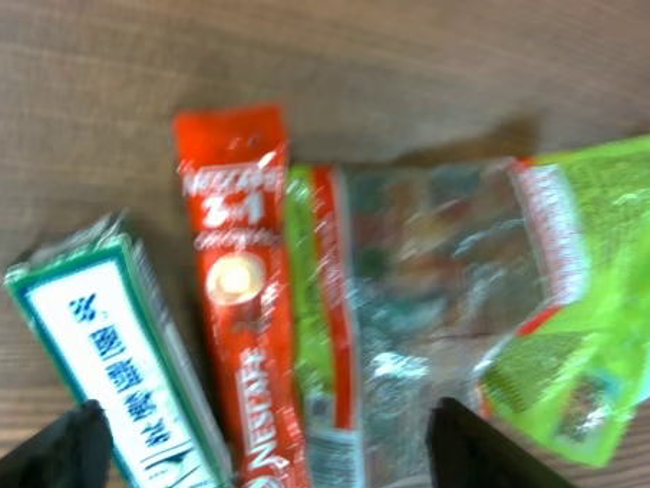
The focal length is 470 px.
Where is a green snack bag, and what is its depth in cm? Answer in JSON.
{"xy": [610, 195], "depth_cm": 16.0}
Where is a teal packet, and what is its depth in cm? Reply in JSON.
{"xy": [81, 284], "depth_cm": 11.7}
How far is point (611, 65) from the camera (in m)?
0.192
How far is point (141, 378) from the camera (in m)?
0.128
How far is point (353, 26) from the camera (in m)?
0.152
